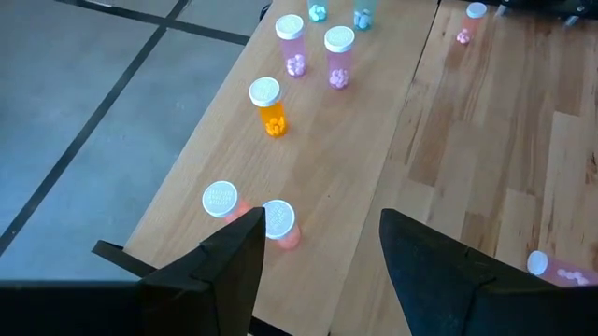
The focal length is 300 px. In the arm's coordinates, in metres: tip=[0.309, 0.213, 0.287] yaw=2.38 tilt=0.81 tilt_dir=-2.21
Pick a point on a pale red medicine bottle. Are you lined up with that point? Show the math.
Pale red medicine bottle: at (283, 231)
Going straight down, the gripper lands at: (339, 275)
Gap right in the image: about -0.034 m
Gap up in the image: about 0.021 m
Image right, in the arm's axes = (cos(yaw), sin(yaw)) = (cos(2.38), sin(2.38)) = (-0.724, 0.690)
Image up, in the arm's axes = (-sin(yaw), cos(yaw)) = (-0.690, -0.724)
Move = gap right * image right + gap up * image up = -0.034 * (-0.724, 0.690) + 0.021 * (-0.690, -0.724) = (0.010, -0.039) m
New position = tip + move = (0.309, 0.213) + (0.010, -0.039) = (0.319, 0.174) m
Length of the move = sqrt(0.010^2 + (-0.039)^2) = 0.040 m
Lined up (within 0.02 m)? 0.040 >= 0.02, so no
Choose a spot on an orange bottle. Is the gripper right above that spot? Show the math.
Orange bottle: at (264, 89)
Going straight down, the gripper lands at: (339, 275)
Gap right in the image: about -0.051 m
Gap up in the image: about 0.142 m
Image right, in the arm's axes = (cos(yaw), sin(yaw)) = (cos(2.38), sin(2.38)) = (-0.724, 0.690)
Image up, in the arm's axes = (-sin(yaw), cos(yaw)) = (-0.690, -0.724)
Move = gap right * image right + gap up * image up = -0.051 * (-0.724, 0.690) + 0.142 * (-0.690, -0.724) = (-0.061, -0.138) m
New position = tip + move = (0.309, 0.213) + (-0.061, -0.138) = (0.248, 0.075) m
Length of the move = sqrt((-0.061)^2 + (-0.138)^2) = 0.151 m
Lined up (within 0.02 m)? 0.151 >= 0.02, so no
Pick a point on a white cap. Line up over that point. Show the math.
White cap: at (339, 37)
Going straight down, the gripper lands at: (339, 275)
Gap right in the image: about 0.014 m
Gap up in the image: about 0.191 m
Image right, in the arm's axes = (cos(yaw), sin(yaw)) = (cos(2.38), sin(2.38)) = (-0.724, 0.690)
Image up, in the arm's axes = (-sin(yaw), cos(yaw)) = (-0.690, -0.724)
Move = gap right * image right + gap up * image up = 0.014 * (-0.724, 0.690) + 0.191 * (-0.690, -0.724) = (-0.142, -0.129) m
New position = tip + move = (0.309, 0.213) + (-0.142, -0.129) = (0.167, 0.084) m
Length of the move = sqrt((-0.142)^2 + (-0.129)^2) = 0.192 m
Lined up to begin with (within 0.02 m)? 0.192 >= 0.02, so no
